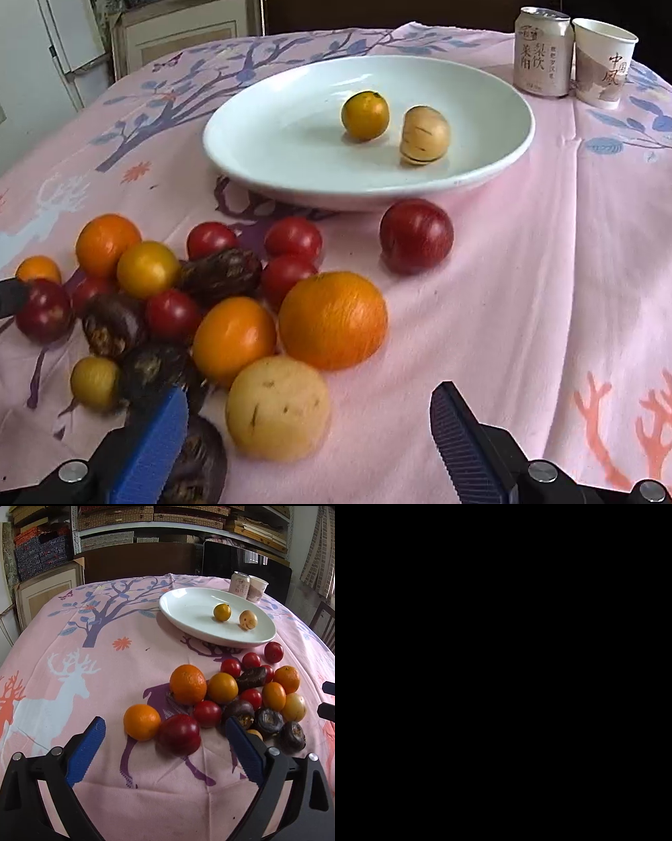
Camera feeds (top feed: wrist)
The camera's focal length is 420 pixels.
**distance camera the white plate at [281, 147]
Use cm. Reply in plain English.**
In this image, the depth of the white plate at [281, 147] is roughly 32.2 cm.

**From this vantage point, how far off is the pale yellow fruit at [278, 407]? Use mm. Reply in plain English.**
The estimated depth of the pale yellow fruit at [278, 407] from the camera is 145 mm.

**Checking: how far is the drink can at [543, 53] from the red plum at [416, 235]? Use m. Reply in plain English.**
From the drink can at [543, 53] to the red plum at [416, 235] it is 0.294 m.

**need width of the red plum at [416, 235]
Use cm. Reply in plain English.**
The breadth of the red plum at [416, 235] is about 3.8 cm.

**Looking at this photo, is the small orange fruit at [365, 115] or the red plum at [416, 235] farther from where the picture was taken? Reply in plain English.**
Of the small orange fruit at [365, 115] and the red plum at [416, 235], the one with the larger depth is the small orange fruit.

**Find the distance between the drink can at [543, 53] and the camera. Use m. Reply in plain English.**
The camera sees the drink can at [543, 53] at a depth of 0.314 m.

